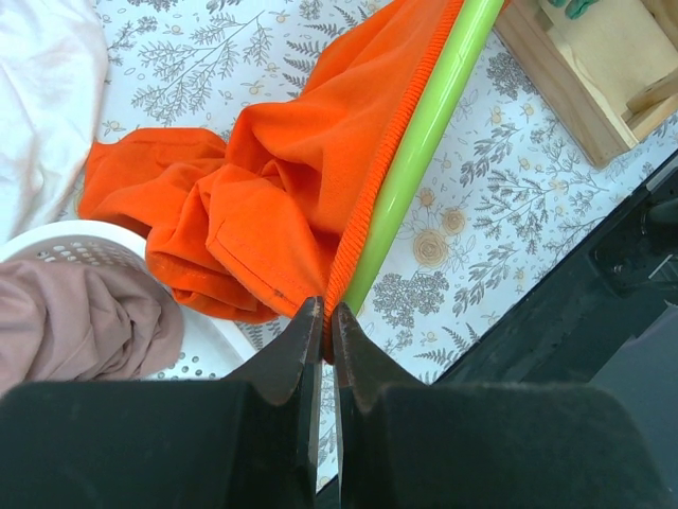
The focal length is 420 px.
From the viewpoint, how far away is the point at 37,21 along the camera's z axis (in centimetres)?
33.9

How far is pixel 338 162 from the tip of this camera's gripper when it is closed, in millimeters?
67

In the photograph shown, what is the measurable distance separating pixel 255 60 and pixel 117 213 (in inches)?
8.67

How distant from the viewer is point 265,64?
426 mm

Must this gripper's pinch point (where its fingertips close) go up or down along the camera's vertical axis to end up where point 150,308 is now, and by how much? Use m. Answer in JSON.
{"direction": "down", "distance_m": 0.023}

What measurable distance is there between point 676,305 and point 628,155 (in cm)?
19.4

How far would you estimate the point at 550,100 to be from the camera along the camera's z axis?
19.38 inches

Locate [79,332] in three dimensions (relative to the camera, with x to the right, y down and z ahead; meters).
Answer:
(-0.175, 0.052, 0.287)

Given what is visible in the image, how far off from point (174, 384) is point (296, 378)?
48 millimetres

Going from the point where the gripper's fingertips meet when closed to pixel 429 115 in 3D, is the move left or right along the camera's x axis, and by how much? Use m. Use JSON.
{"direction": "right", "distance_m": 0.032}

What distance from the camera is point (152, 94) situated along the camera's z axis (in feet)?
1.304

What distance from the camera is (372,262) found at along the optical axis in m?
0.137

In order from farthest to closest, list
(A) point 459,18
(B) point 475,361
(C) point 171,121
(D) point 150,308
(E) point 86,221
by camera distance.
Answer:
(B) point 475,361, (C) point 171,121, (D) point 150,308, (E) point 86,221, (A) point 459,18

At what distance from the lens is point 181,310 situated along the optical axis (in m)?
0.371

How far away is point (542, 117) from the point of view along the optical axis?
1.621 feet

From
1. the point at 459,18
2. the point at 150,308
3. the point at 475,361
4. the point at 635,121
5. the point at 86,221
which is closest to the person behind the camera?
the point at 459,18

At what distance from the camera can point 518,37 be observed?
0.475 meters

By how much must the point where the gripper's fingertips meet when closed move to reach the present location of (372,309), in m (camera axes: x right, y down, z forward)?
(0.043, 0.033, 0.269)

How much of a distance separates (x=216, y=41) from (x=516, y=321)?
16.99 inches

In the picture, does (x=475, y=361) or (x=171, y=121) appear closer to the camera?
(x=171, y=121)

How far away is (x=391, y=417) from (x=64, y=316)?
309 mm

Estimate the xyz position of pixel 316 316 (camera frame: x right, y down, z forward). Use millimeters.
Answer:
(-4, 17, 122)

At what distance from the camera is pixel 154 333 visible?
1.150ft

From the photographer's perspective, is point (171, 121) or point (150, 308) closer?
point (150, 308)

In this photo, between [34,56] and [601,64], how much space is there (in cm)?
62.0

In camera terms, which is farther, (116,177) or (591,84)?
(591,84)

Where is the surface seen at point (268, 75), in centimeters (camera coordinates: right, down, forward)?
(-6.4, -18.8, 42.6)
